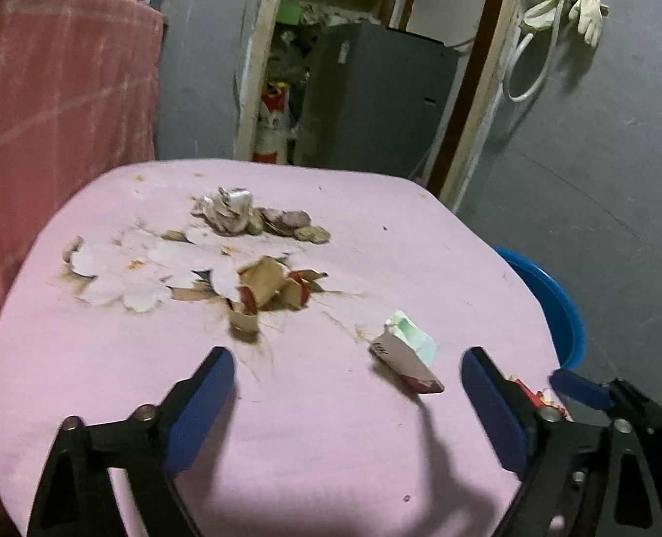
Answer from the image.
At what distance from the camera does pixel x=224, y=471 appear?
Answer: 99 mm
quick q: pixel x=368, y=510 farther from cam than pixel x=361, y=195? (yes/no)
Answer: No
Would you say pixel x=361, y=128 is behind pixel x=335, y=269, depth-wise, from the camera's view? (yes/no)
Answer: Yes
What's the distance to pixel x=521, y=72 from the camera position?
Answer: 684 mm
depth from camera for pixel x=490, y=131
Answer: 837 mm
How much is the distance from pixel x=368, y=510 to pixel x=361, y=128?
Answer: 1218 mm
